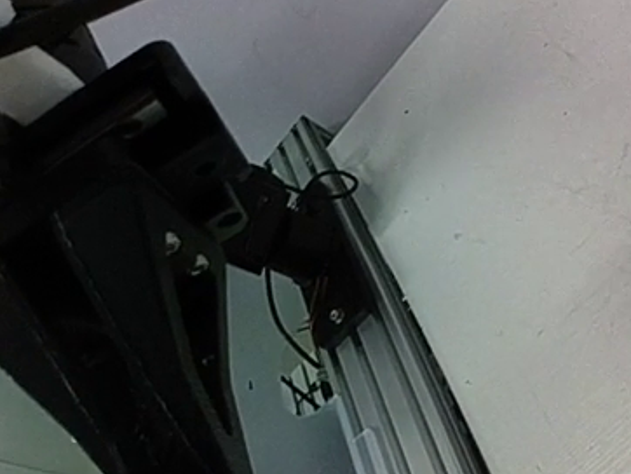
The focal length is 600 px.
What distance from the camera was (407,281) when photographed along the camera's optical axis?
1.710ft

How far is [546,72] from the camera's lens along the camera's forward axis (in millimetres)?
476

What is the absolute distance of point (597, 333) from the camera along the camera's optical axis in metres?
0.359

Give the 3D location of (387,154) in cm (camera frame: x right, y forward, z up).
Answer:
(7.4, 61.3, 8.5)

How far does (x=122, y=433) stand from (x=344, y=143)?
23.02 inches

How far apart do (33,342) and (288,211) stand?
42.7cm

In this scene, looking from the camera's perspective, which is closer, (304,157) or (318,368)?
(318,368)

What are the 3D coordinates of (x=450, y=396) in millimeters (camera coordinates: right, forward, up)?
(104, 439, -120)

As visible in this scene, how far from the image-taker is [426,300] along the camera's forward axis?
49.3 centimetres

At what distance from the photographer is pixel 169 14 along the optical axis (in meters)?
0.596

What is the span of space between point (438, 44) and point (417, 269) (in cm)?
25.6

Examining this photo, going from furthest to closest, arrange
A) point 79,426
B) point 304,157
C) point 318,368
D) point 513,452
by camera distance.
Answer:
point 304,157 > point 318,368 > point 513,452 > point 79,426

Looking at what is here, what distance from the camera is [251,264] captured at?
0.527 m

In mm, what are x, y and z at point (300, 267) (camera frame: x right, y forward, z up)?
(-14, 567, -29)

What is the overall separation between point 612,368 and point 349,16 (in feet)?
1.532

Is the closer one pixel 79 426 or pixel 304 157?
pixel 79 426

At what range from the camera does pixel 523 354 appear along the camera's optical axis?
15.63 inches

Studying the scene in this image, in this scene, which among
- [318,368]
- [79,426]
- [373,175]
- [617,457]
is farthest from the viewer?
[373,175]

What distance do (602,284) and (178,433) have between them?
32.8 centimetres

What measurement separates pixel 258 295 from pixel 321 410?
20.2cm

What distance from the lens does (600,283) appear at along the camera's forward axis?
0.370 metres

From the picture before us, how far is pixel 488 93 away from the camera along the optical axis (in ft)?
1.720

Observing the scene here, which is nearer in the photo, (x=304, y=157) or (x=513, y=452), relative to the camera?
(x=513, y=452)
